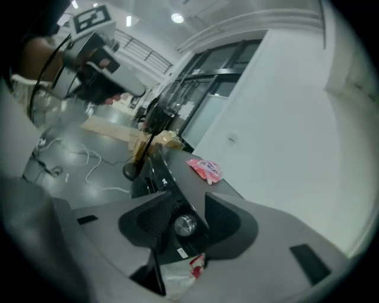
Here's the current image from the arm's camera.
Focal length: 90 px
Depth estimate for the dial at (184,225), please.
Maybe 8.5 in.

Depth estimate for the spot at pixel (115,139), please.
Maybe 62.9 in.

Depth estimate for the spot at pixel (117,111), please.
Maybe 116.2 in.

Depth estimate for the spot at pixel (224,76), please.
Maybe 64.4 in.

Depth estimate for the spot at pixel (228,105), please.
Maybe 42.8 in.

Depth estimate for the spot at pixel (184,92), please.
Maybe 98.2 in.

